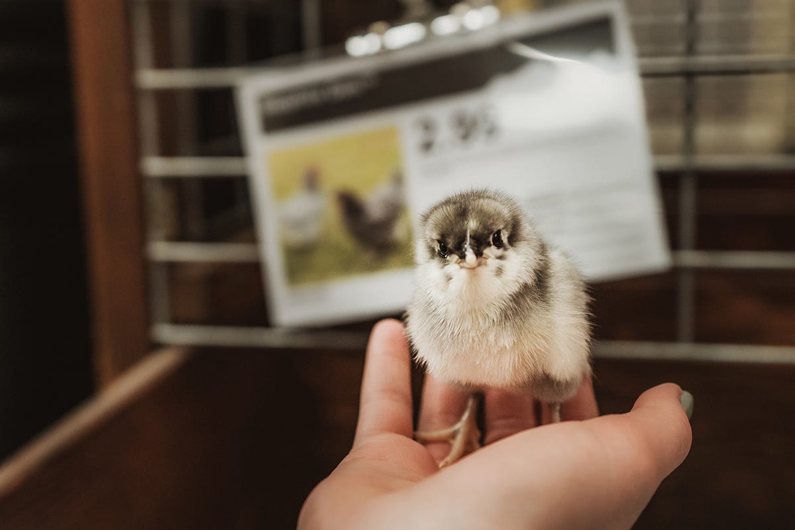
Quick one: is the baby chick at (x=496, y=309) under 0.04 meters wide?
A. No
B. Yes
A
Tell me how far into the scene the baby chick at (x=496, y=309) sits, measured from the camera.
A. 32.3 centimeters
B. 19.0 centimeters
A
